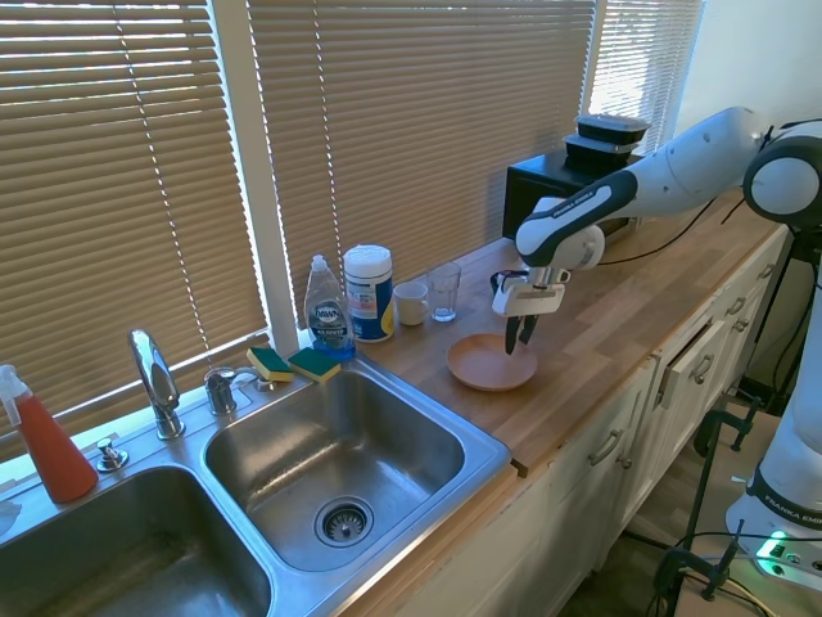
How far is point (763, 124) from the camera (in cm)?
68.6
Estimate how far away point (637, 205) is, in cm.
80.1
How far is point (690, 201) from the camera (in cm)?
77.3
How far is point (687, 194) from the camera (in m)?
0.764
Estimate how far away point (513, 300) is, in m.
1.057
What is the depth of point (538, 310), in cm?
112.8
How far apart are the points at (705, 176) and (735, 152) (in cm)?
4.7
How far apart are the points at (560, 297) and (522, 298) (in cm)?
13.4
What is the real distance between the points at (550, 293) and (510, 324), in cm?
11.7
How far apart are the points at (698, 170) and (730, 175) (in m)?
0.041
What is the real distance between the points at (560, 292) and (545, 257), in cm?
25.3
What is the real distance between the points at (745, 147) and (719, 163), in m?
0.035
